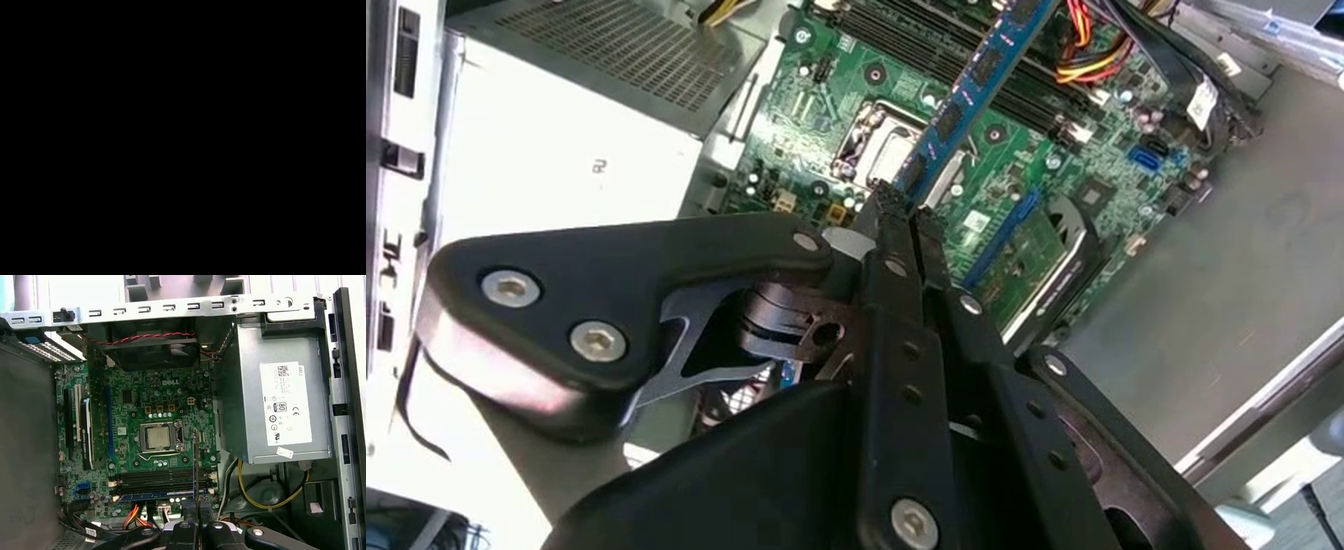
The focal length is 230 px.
Please estimate how far the green motherboard @ column 142, row 400 lies from the grey power supply @ column 274, row 389. A rough figure will do.
Answer:
about 0.20 metres
What distance is there between the blue stick @ column 153, row 495 and the processor socket @ column 158, row 436? A rough figure will do.
Answer:
about 0.09 metres
Need depth of the grey power supply @ column 274, row 389 from the camera. A rough figure will do.
Answer:
about 0.21 metres
